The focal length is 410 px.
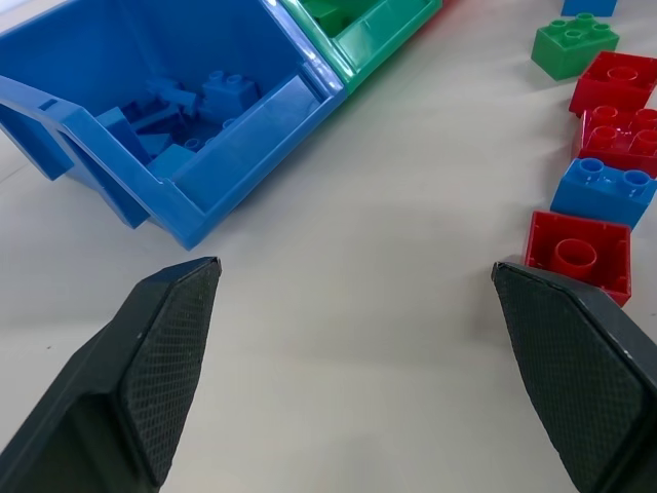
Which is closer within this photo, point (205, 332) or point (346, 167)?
point (205, 332)

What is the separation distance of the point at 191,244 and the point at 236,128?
2.21 inches

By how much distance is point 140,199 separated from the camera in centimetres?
16.2

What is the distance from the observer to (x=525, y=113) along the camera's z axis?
0.736 feet

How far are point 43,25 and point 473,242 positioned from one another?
0.26 m

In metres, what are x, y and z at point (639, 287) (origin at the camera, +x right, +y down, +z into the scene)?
(0.113, 0.014, 0.145)

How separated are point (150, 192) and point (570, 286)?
14.8 centimetres

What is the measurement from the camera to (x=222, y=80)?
0.24m

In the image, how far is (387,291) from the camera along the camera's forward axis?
16.3 centimetres

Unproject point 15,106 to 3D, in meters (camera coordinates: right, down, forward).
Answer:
(-0.132, -0.060, 0.168)

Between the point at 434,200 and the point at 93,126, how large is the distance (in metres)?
0.15

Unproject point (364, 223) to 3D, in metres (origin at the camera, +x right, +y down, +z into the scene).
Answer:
(0.017, -0.011, 0.190)

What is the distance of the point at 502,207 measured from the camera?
0.596 ft

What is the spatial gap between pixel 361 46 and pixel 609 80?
13.1 centimetres

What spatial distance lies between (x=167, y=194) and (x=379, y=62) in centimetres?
15.2

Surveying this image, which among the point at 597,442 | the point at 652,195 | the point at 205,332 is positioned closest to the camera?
the point at 597,442

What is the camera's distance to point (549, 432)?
7.7cm

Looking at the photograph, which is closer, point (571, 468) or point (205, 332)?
point (571, 468)

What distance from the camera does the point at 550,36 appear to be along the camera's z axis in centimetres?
24.0

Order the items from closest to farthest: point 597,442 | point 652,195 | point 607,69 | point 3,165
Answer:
1. point 597,442
2. point 652,195
3. point 607,69
4. point 3,165

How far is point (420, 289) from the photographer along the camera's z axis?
16.1 cm

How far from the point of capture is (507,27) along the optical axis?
289mm

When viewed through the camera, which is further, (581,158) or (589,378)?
(581,158)
